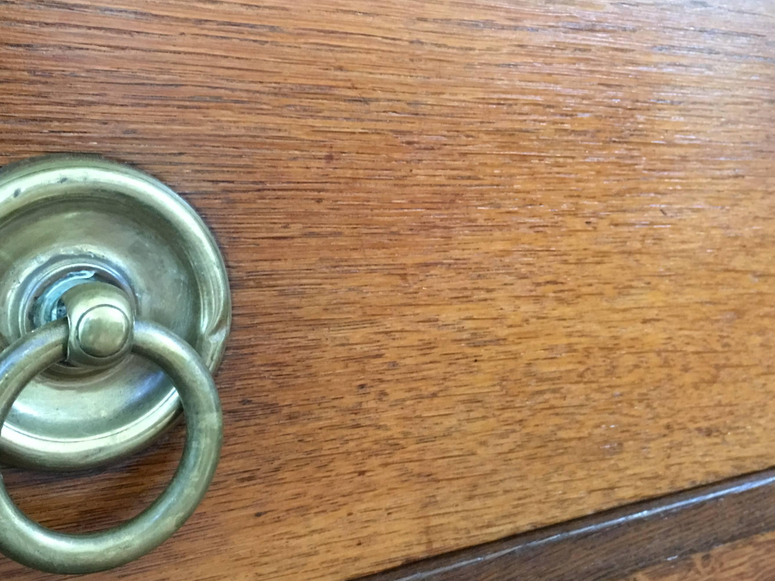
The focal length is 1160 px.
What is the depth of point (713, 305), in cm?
23.4
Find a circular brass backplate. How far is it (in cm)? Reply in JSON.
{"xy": [26, 285], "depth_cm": 17.5}
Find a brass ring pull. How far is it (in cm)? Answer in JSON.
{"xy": [85, 345], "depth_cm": 15.8}
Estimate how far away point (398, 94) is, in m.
0.196
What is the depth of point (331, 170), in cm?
19.3
